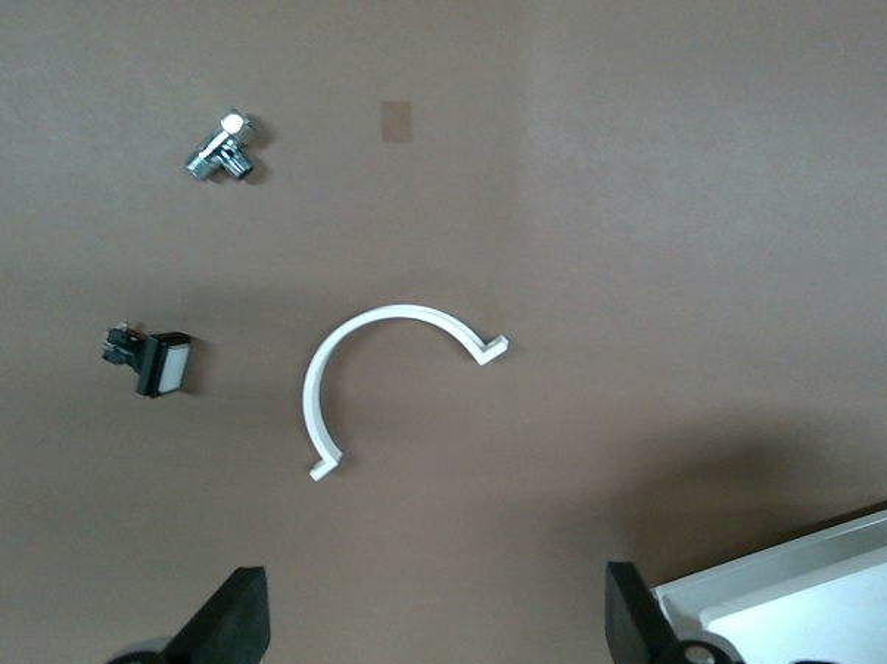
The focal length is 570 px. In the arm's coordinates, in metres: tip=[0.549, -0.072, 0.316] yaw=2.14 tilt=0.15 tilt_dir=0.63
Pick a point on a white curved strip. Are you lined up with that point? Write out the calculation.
White curved strip: pixel (482, 352)
Where the gripper would land: (459, 345)
Error right in the picture ≈ 0.019 m
Error up in the picture ≈ -0.002 m
Picture right, in the arm's axes = (cos(yaw), sin(yaw)) = (cos(2.14), sin(2.14)) = (-0.539, 0.842)
Picture up, in the arm's axes = (-sin(yaw), cos(yaw)) = (-0.842, -0.539)
Move = error right * picture right + error up * picture up = 0.019 * (-0.539, 0.842) + (-0.002) * (-0.842, -0.539) = (-0.009, 0.017) m
New position = tip + move = (0.549, -0.072) + (-0.009, 0.017) = (0.540, -0.055) m
Distance to move = sqrt((-0.009)^2 + 0.017^2) = 0.019 m
Lined up (within 0.02 m)? 0.019 < 0.02, so yes
